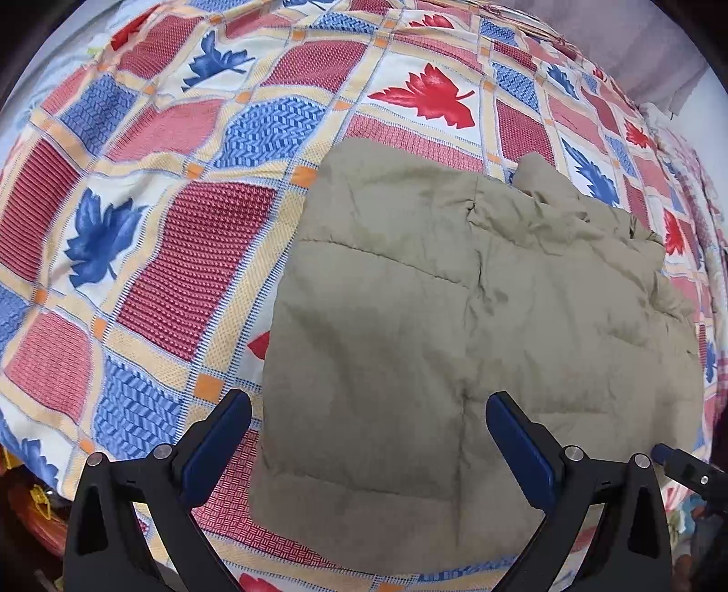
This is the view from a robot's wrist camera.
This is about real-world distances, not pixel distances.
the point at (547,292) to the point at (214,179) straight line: 0.27 m.
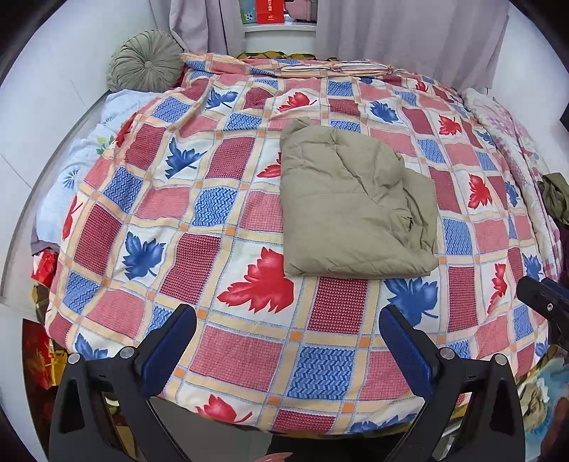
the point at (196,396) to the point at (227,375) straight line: 0.08 m.
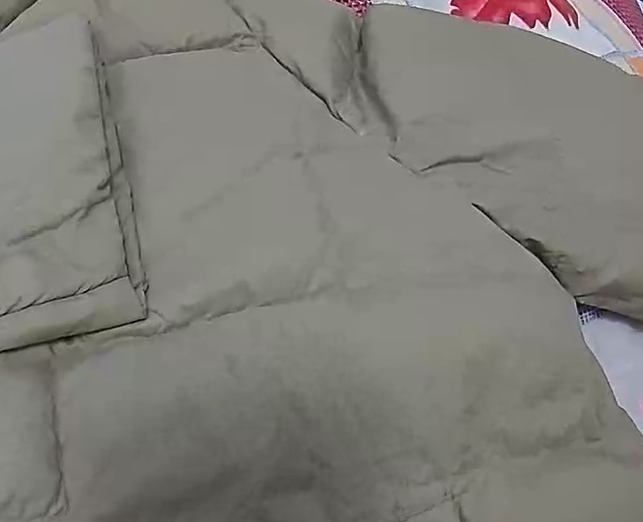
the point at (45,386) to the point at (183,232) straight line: 0.07 m.
